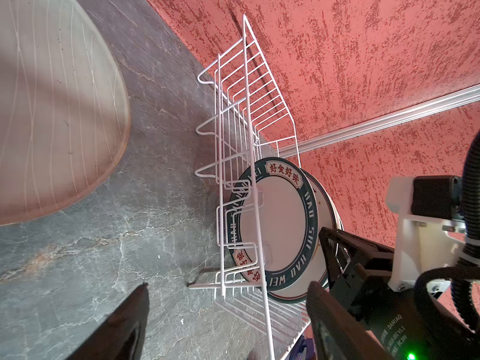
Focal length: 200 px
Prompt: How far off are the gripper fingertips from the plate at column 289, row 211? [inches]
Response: 8.1 inches

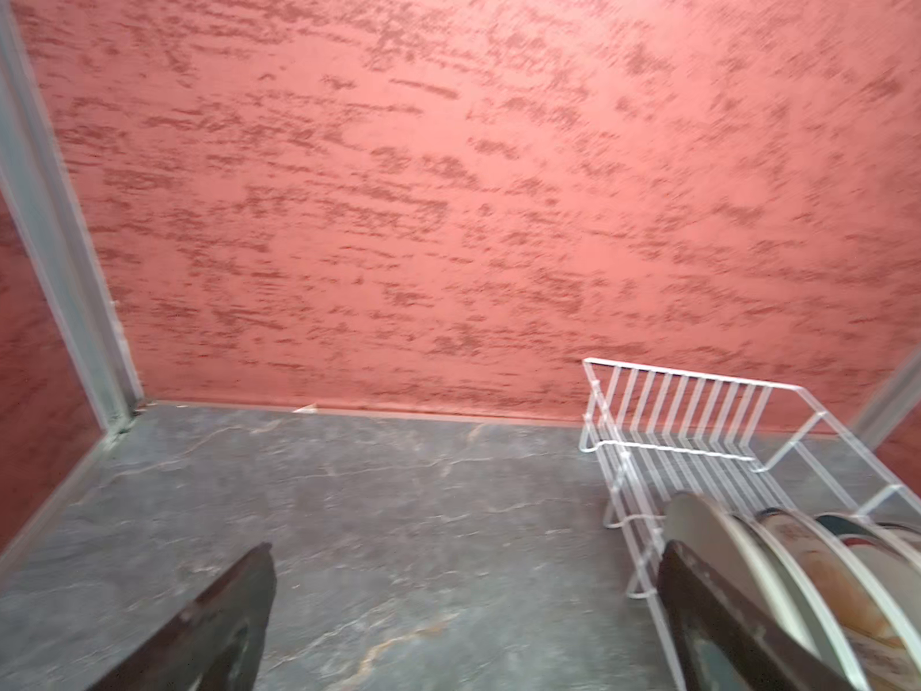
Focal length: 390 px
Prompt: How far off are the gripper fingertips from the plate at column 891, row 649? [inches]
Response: 13.0 inches

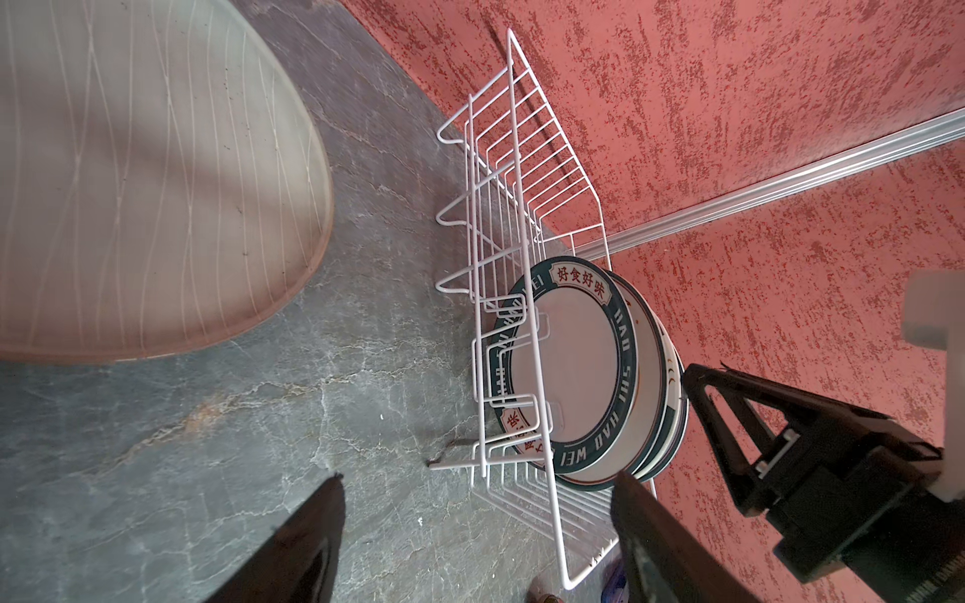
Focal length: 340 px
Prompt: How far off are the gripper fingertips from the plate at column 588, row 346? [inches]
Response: 8.6 inches

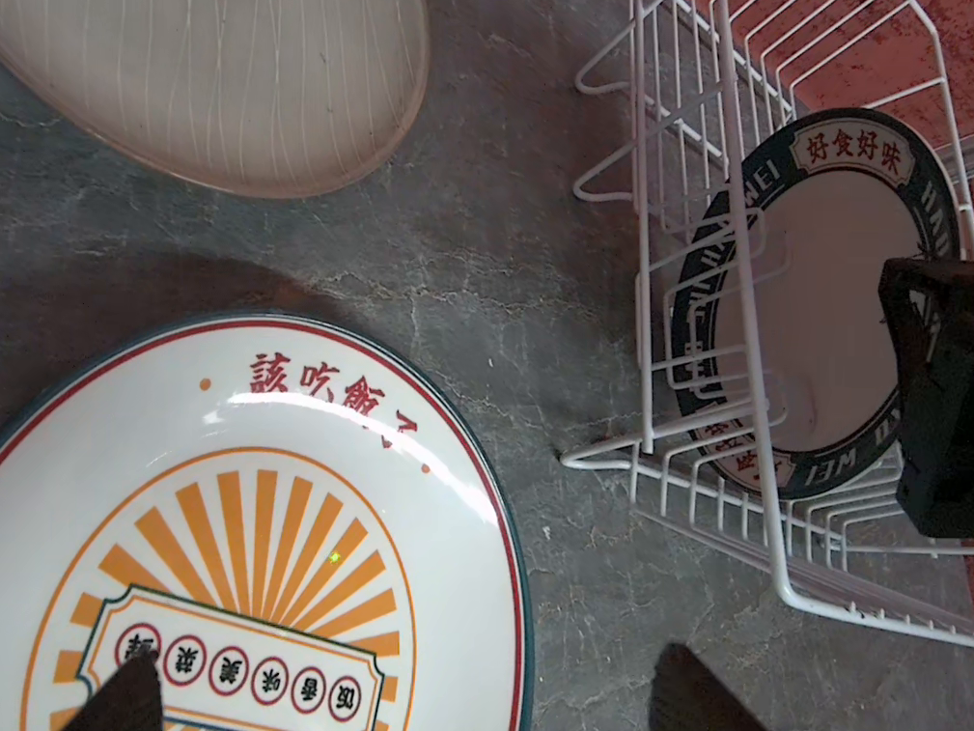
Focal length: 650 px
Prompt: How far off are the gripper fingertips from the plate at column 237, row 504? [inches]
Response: 5.2 inches

